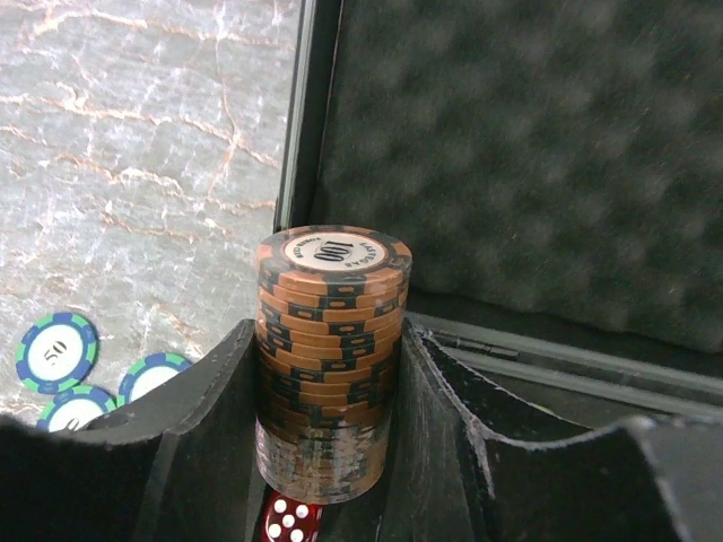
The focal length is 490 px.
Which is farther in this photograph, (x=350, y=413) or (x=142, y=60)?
(x=142, y=60)

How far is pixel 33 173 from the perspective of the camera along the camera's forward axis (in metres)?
0.27

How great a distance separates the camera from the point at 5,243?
0.25 meters

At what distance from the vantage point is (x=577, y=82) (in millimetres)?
161

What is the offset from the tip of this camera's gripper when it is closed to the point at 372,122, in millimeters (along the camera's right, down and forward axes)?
(14, -70, 26)

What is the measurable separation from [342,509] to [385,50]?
0.16 metres

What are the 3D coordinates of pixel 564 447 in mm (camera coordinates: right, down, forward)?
(18, 16, 44)

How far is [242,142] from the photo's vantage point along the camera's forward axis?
0.27 metres

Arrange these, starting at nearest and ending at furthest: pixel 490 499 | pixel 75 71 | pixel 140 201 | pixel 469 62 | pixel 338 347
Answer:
pixel 490 499, pixel 338 347, pixel 469 62, pixel 140 201, pixel 75 71

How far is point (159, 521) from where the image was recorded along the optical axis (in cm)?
6.1

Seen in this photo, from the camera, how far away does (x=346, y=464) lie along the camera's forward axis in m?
0.13

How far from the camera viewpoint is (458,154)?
0.18 metres

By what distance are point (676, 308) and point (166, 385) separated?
17.4 cm

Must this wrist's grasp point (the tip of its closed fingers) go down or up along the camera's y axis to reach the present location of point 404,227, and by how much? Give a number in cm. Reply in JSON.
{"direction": "up", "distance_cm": 3.4}

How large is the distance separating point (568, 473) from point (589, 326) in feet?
0.49

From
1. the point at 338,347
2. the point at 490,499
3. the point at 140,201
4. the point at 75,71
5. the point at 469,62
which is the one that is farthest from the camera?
the point at 75,71

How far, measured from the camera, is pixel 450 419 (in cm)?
8.1

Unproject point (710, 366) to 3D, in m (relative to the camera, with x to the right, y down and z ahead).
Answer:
(0.123, 0.034, 0.178)

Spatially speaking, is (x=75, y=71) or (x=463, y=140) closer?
(x=463, y=140)

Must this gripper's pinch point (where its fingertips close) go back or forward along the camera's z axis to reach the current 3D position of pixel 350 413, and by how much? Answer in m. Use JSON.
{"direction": "back", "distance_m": 0.027}

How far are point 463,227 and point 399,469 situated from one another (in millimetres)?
89

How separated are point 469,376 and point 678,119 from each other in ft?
0.40

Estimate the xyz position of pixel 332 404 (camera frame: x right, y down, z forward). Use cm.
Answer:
(-0.7, 3.3, 12.0)

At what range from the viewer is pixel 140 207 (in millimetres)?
259

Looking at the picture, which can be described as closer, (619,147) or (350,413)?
(350,413)

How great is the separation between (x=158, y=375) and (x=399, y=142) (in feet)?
0.50

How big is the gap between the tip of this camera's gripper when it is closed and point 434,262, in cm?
5.8
